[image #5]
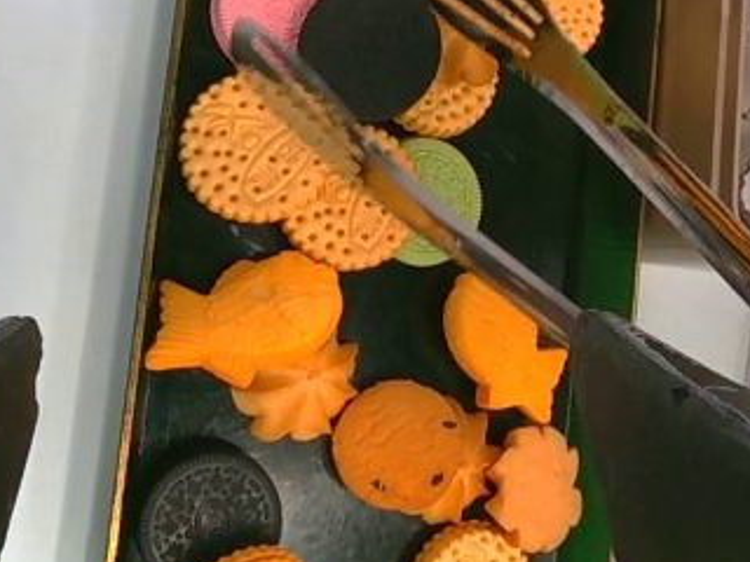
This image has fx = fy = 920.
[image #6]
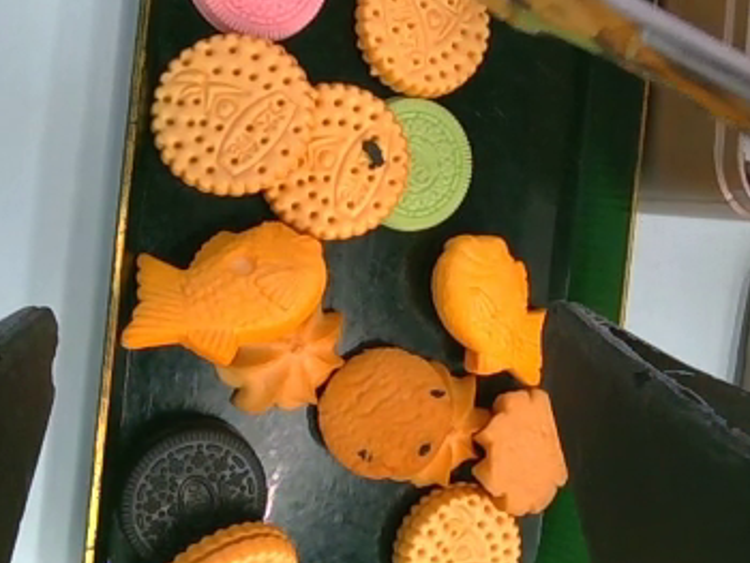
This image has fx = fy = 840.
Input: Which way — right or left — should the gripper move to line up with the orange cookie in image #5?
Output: right
